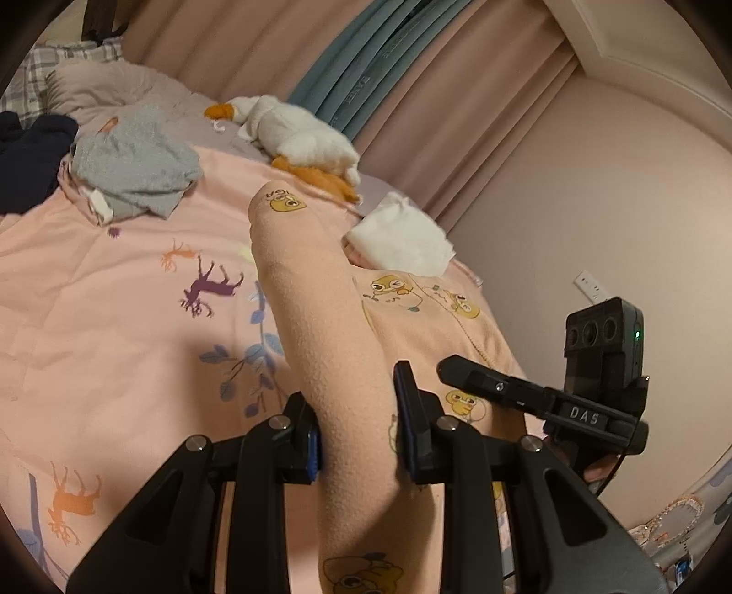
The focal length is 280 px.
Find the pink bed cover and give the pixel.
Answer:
(114,320)

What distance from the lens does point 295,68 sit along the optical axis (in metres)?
0.918

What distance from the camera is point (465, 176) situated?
1.559m

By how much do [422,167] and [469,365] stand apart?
4.999 ft

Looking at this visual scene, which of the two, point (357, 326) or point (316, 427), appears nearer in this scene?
point (316, 427)

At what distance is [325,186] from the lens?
67.8 centimetres

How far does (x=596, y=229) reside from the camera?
102.6 centimetres

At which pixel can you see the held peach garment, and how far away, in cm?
(320, 320), 10.3 cm

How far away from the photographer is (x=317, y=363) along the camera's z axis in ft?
0.313

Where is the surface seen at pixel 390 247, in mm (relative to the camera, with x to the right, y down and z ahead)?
(55, -122, 663)

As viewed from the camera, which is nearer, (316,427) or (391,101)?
(316,427)

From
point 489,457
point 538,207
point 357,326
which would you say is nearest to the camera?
point 489,457

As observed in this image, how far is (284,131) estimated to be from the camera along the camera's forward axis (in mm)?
719

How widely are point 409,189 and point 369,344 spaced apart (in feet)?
5.167

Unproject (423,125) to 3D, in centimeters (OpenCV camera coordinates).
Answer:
(29.7, -91.5, 126.4)

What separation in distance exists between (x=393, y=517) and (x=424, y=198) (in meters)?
1.696

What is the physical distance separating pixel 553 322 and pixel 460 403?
131.5 cm

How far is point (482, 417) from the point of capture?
14.8cm

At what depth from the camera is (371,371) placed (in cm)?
9.8
